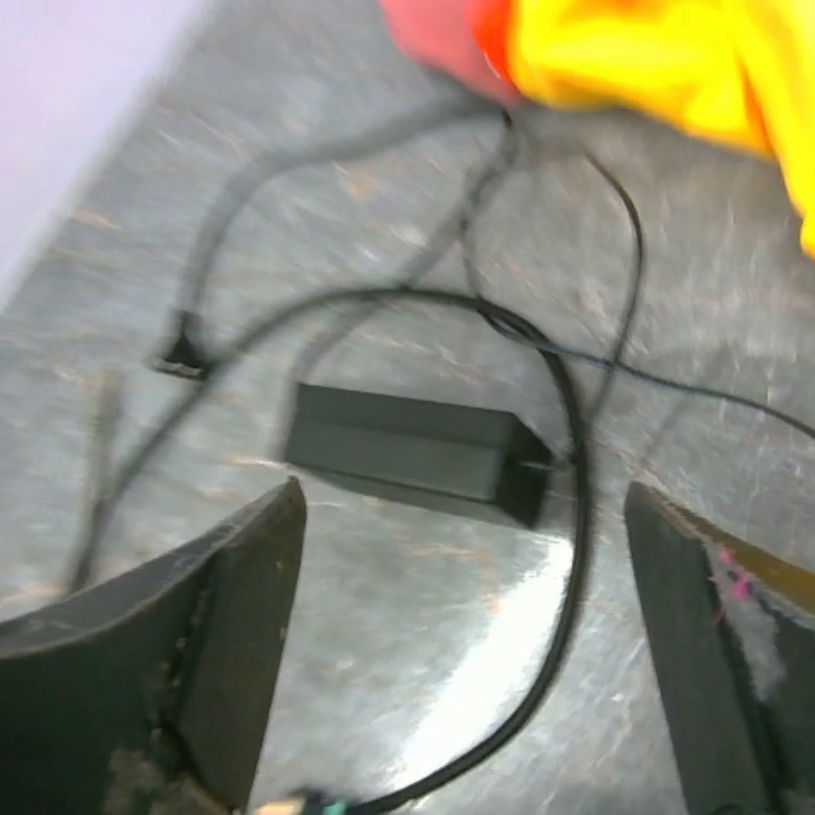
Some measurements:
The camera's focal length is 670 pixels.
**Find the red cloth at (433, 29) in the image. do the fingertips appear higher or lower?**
Lower.

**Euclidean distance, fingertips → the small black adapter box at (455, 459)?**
About 10.3 centimeters.

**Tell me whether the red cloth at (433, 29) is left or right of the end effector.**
Left.

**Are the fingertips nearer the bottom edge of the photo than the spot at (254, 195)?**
Yes.

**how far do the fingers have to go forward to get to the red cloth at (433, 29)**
About 28.4 centimeters.

